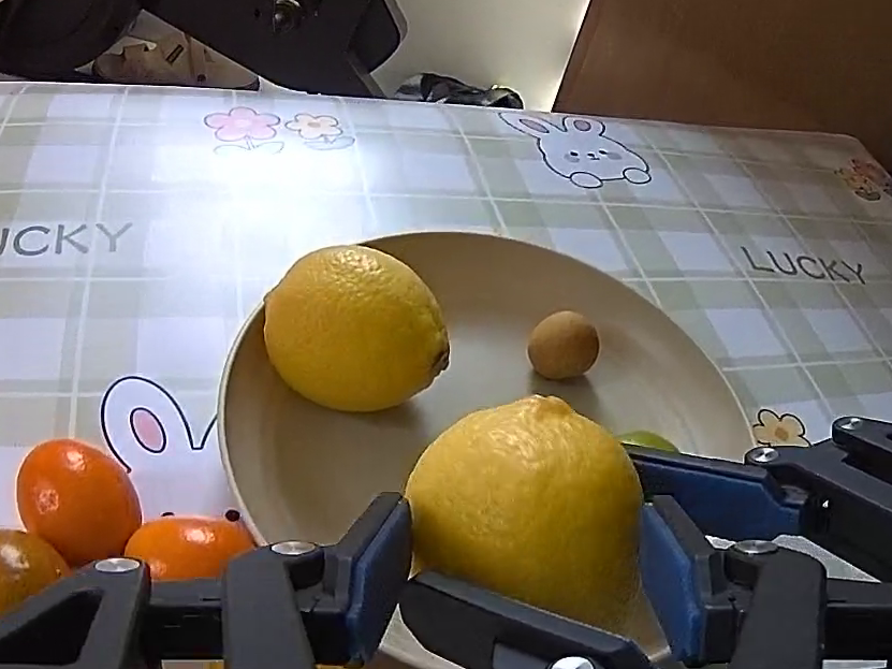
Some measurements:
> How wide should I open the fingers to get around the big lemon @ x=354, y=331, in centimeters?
6.0 centimeters
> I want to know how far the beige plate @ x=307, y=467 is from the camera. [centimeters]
25.8 centimeters
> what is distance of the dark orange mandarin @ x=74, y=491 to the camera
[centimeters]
19.8 centimeters
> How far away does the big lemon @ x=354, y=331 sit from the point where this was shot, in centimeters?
25.1 centimeters
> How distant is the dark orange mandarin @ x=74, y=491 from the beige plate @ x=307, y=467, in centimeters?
8.1 centimeters
